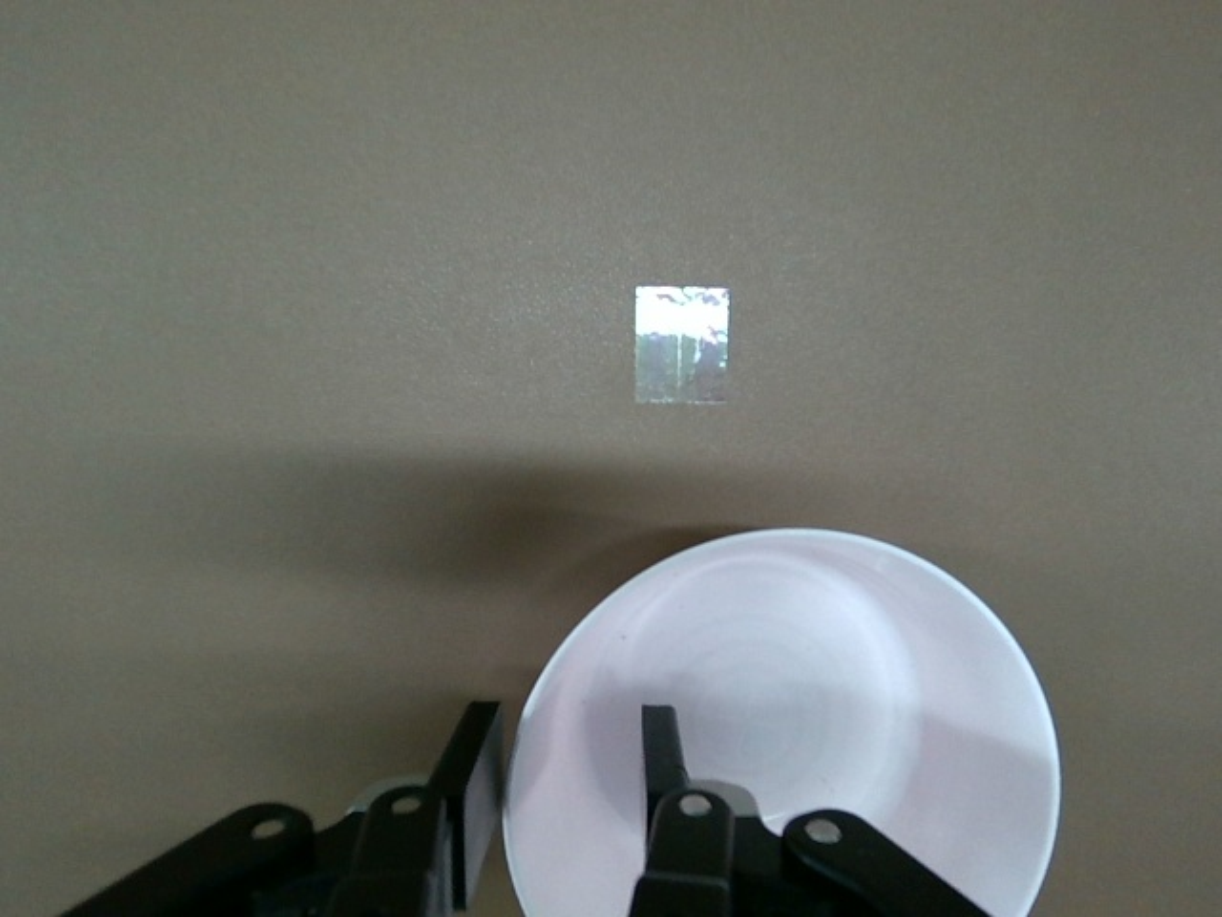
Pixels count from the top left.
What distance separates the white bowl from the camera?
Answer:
185mm
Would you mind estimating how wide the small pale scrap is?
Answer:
24mm
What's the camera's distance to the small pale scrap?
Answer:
192mm
